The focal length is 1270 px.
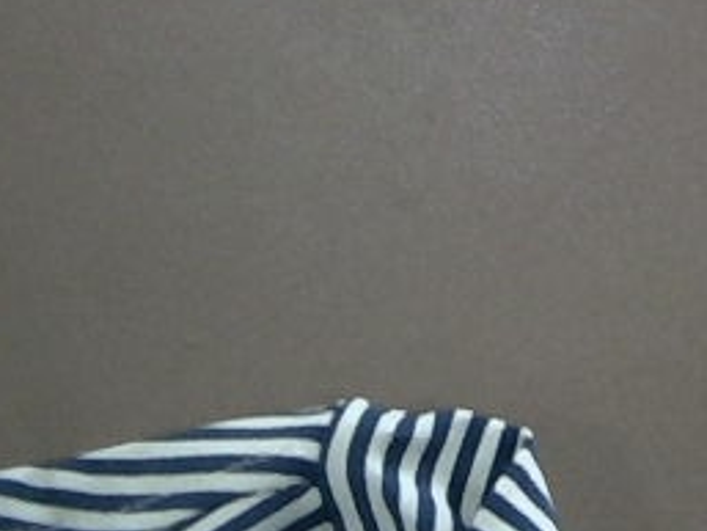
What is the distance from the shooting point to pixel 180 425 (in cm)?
24.3

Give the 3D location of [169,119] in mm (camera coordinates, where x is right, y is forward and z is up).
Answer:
(-37, 265, 30)

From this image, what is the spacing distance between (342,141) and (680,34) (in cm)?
7.3

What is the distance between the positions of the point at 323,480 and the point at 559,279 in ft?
0.188

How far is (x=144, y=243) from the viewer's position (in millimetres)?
256

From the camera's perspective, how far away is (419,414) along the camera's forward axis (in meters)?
0.236

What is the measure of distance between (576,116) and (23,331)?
113mm

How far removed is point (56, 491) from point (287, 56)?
94 mm

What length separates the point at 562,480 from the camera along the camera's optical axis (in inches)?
8.98

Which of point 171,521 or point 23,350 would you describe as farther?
point 23,350

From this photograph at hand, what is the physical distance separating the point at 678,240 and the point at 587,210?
1.8 cm

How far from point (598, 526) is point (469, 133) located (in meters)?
0.080

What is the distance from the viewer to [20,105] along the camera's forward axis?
0.271m

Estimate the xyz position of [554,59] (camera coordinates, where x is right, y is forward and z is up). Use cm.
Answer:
(4.1, 25.5, 4.2)

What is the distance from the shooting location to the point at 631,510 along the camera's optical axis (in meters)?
0.224

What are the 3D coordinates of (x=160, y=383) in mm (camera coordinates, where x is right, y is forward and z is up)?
(-35, 246, -21)

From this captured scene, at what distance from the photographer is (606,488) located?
0.742 ft

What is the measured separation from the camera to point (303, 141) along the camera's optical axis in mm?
258

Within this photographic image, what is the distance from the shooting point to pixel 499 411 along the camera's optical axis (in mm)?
234

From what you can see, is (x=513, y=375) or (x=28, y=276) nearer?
(x=513, y=375)

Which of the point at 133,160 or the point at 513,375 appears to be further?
the point at 133,160
